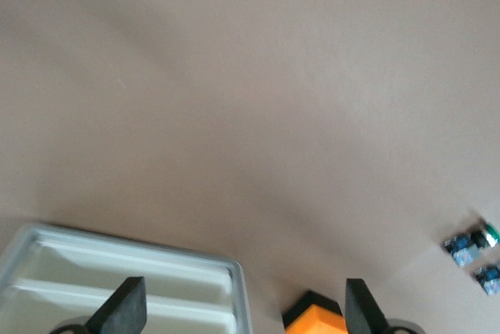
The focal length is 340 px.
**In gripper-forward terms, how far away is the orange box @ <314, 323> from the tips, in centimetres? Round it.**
about 34 cm

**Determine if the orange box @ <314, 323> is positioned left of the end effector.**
no

